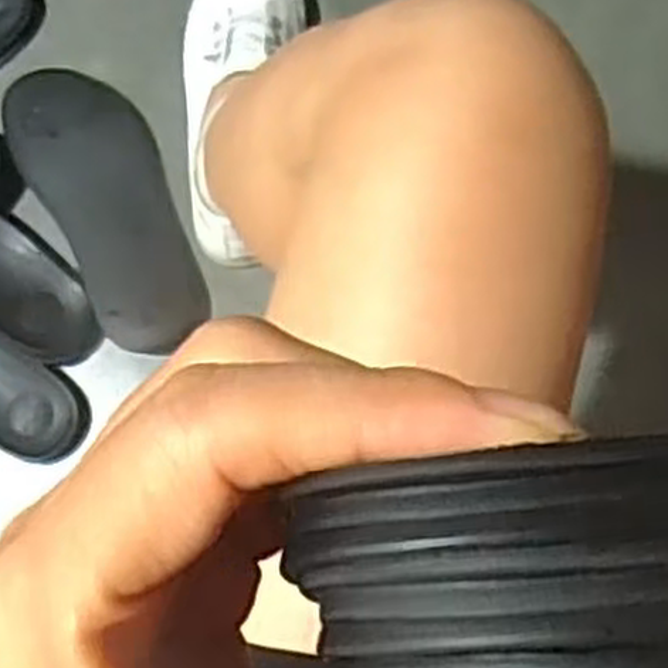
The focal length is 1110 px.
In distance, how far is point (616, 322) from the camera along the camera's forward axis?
0.819 m

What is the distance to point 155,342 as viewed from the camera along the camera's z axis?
2.667ft

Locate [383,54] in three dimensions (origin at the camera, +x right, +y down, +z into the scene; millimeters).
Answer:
(16, -101, 417)

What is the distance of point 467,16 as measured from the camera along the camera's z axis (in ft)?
1.379

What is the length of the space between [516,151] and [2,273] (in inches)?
21.11

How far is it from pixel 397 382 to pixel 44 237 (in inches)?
28.55

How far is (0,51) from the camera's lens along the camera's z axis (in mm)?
854

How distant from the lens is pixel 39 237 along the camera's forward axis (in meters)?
0.827

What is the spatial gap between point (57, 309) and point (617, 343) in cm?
40.8

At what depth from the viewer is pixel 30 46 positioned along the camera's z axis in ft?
2.804

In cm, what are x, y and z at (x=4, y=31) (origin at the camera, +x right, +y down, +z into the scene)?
(-25.7, -23.4, 85.6)

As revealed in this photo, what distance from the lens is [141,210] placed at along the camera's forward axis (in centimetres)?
83.2

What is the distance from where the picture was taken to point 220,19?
804mm

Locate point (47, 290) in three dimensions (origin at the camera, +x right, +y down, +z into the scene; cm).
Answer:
(-21.7, -3.3, 81.9)

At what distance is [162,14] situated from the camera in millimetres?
858

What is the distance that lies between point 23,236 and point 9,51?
0.482ft
